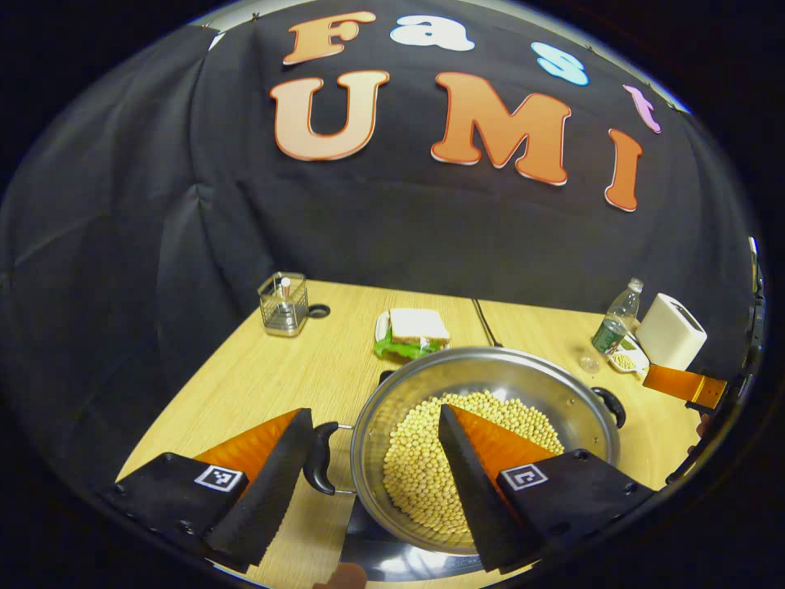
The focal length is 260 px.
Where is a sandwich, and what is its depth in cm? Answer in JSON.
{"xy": [414, 338], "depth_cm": 45.5}
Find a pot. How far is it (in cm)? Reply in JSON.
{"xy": [462, 370], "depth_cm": 30.2}
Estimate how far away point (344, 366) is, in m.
0.433
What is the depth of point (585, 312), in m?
0.626
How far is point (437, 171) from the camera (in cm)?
53.4
